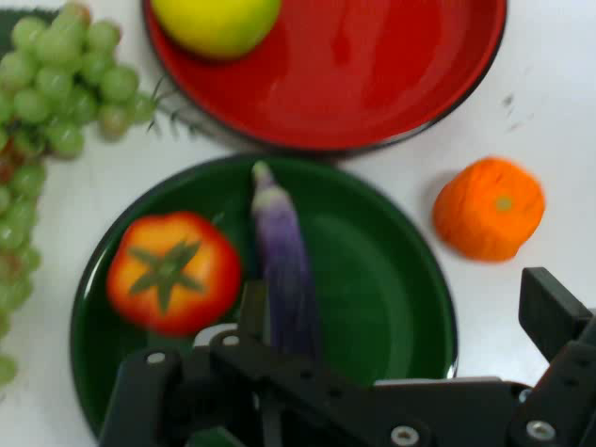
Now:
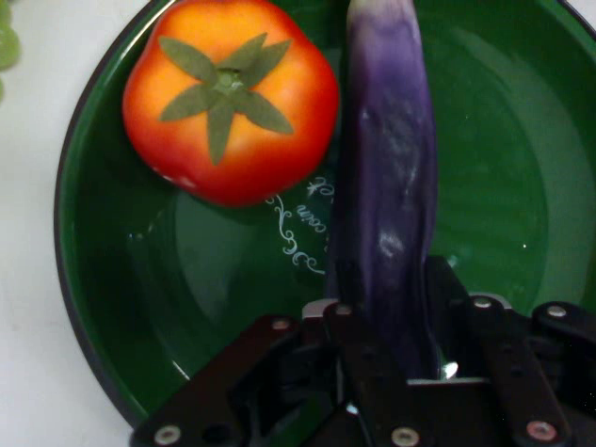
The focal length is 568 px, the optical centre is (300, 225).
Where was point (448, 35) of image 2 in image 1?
[311, 211]
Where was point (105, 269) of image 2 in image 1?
[101, 386]
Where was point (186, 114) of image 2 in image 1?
[144, 288]
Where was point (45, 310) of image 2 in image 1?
[63, 418]
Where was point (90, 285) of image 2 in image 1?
[92, 398]
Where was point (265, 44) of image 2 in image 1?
[186, 245]
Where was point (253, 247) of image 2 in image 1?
hidden
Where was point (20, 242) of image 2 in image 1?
[44, 373]
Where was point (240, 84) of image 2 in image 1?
[174, 268]
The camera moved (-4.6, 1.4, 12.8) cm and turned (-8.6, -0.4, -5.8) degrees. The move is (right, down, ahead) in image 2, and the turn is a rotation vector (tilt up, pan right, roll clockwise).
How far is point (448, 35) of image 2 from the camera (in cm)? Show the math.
Same point in image 1: (311, 211)
Lens distortion: small
Corrected for the turn = (311, 211) rotated by (8.6, 0.4, 5.8) degrees = (321, 126)
Disparity in x = 321 - 448 = -127 px
Pixels from centre = 321 - 300 = 21 px
Depth = (focal length * move right - pixels from centre * move ahead) / disparity = (568 * (-4.6) - 21 * 12.8) / (-127) = (-2612.8 - 268.8) / (-127) = -2881.6 / (-127) = 22.7 cm
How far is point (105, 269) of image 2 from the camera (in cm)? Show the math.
Same point in image 1: (101, 386)
Lens distortion: small
Corrected for the turn = (101, 386) rotated by (8.6, 0.4, 5.8) degrees = (100, 277)
Disparity in y = 277 - 269 = 8 px, too small to triangulate
Depth by eye ~ 21.6 cm
